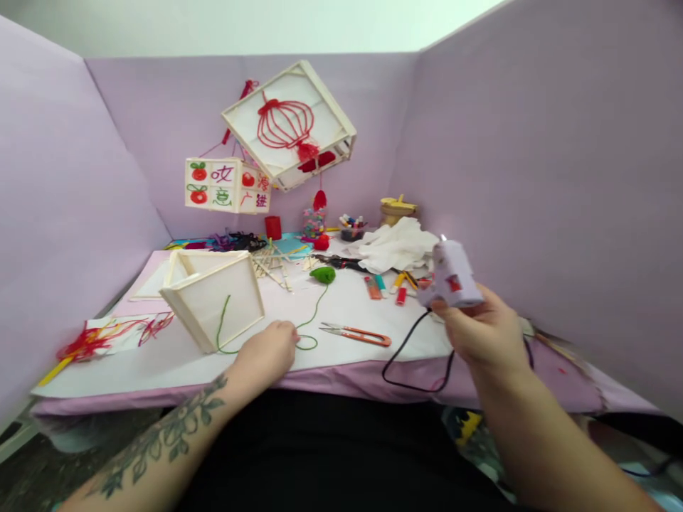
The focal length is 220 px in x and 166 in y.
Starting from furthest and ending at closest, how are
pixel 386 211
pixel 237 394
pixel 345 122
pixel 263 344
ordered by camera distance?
pixel 386 211 > pixel 345 122 > pixel 263 344 > pixel 237 394

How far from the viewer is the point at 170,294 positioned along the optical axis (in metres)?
0.228

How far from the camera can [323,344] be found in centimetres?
37.8

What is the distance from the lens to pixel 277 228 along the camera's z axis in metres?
0.739

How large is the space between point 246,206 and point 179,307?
0.368 meters

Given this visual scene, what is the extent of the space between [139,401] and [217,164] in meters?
0.587

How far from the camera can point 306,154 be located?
1.408 ft

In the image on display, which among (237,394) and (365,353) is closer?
(237,394)

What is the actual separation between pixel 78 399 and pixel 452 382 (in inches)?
21.54

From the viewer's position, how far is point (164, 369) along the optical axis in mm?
310

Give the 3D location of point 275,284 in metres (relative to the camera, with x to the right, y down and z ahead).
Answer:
(-0.159, 0.091, 0.514)

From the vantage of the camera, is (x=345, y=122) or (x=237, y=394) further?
(x=345, y=122)

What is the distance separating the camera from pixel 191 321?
0.273 metres

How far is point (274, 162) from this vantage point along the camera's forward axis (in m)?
0.435

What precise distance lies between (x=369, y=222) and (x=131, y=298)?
72.9 centimetres

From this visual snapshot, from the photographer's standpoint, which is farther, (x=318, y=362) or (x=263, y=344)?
(x=318, y=362)

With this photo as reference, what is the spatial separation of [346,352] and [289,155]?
19.40 inches

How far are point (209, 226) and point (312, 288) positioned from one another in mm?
517

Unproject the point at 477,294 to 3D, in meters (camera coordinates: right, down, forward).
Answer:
(0.122, 0.048, 0.244)

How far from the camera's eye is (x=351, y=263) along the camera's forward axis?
610mm

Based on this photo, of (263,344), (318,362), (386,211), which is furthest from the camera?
(386,211)

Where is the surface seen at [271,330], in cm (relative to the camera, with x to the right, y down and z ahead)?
(-10.0, 14.4, 30.8)

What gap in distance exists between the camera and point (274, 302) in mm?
457
